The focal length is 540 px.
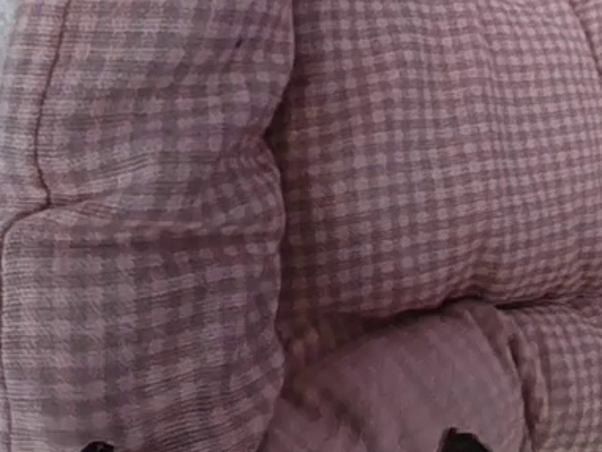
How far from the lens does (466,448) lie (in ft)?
0.294

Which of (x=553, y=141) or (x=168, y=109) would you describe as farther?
(x=553, y=141)

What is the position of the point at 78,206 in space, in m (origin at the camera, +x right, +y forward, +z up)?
(-0.044, 0.101, 0.004)

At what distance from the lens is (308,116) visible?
0.545 ft

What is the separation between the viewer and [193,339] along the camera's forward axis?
0.113 m

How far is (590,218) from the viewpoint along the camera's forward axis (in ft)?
0.626

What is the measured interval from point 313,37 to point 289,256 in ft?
0.231

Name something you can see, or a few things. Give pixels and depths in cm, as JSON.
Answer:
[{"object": "checked cushion", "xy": [400, 135], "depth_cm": 17.3}]

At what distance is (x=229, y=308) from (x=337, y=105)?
3.12 inches

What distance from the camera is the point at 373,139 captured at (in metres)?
0.171

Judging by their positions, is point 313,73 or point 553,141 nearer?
point 313,73

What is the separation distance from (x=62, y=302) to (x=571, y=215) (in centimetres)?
17.7

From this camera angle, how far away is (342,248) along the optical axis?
169 mm

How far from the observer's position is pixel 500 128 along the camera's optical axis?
0.187m

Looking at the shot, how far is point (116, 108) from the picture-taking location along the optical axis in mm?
104

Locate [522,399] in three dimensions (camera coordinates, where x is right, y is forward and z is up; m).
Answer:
(0.081, 0.179, -0.063)

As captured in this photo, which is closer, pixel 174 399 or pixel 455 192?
pixel 174 399

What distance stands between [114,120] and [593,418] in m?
0.192
